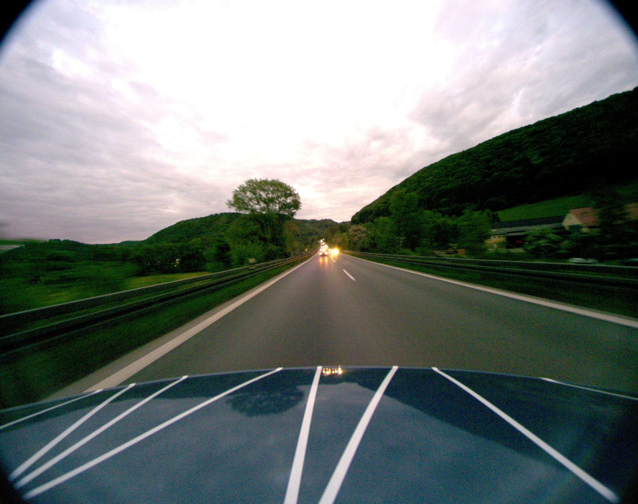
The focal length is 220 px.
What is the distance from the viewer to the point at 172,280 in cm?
1228

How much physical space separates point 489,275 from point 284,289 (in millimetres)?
8241

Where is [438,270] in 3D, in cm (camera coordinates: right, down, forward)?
(723, 99, 1376)

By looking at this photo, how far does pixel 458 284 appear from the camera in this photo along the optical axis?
32.4ft

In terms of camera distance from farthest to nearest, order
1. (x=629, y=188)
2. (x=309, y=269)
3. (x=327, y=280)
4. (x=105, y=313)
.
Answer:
(x=629, y=188), (x=309, y=269), (x=327, y=280), (x=105, y=313)

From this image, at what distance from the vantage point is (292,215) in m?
52.6

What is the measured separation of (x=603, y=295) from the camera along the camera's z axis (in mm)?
4985

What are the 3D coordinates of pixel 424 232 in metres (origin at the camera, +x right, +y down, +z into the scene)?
(16.36, -3.38, 35.09)

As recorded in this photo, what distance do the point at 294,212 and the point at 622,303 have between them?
4899 cm

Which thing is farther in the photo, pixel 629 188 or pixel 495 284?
pixel 629 188

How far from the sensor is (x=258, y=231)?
45.0 metres

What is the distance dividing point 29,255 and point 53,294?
762 centimetres

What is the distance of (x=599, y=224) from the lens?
41612 mm

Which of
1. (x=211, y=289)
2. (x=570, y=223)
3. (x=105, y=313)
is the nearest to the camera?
(x=105, y=313)

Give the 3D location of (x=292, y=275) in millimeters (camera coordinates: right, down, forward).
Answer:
(-1881, 1444, 15215)

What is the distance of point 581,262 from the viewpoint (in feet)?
103

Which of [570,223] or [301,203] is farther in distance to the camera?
[570,223]

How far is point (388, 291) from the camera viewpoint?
8.74 metres

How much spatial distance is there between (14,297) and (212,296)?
565 centimetres

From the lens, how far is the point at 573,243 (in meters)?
48.3

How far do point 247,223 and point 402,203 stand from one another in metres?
27.3

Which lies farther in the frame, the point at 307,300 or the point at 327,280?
the point at 327,280

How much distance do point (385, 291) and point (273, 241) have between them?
40.9m
